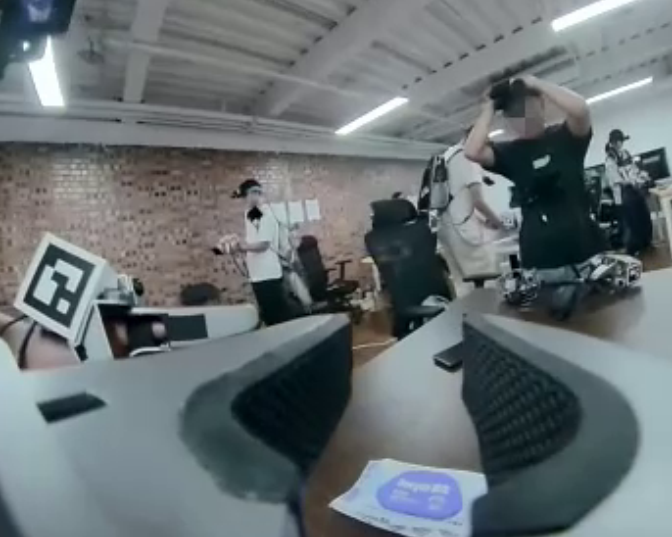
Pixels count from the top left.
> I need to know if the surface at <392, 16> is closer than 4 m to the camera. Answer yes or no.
Yes.
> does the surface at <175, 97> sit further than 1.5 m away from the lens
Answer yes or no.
Yes.
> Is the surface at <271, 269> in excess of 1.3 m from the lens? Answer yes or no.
Yes.
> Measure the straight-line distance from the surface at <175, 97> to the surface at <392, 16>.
2.88 m or so.
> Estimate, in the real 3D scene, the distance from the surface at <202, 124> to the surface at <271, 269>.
Best guess: 2.09 m.
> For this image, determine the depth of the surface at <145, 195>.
3.13 m from the camera.
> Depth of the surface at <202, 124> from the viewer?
Looks like 3.31 m.
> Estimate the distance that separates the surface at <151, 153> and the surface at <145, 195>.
They're about 0.49 m apart.
